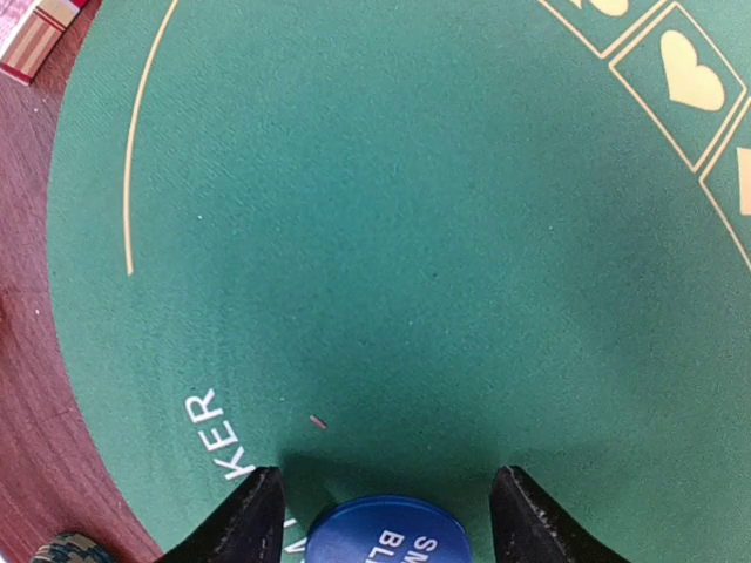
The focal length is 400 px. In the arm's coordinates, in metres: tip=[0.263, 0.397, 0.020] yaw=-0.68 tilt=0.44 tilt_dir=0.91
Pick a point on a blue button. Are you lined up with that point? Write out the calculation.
Blue button: pixel (373, 528)
Spot straight below the gripper: (387, 484)
Error right in the image ≈ -0.004 m
Error up in the image ≈ -0.013 m
Image right, in the arm's axes = (cos(yaw), sin(yaw)) = (cos(-0.68), sin(-0.68)) = (0.778, -0.629)
Image up, in the arm's axes = (-sin(yaw), cos(yaw)) = (0.629, 0.778)
Move = error right × image right + error up × image up = -0.004 × (0.778, -0.629) + (-0.013) × (0.629, 0.778) = (-0.011, -0.008) m
New position = tip + move = (0.263, 0.397) + (-0.011, -0.008) = (0.252, 0.389) m
Distance to move = √((-0.011)² + (-0.008)²) = 0.014 m
Lined up (within 0.02 m)? 0.014 < 0.02, so yes
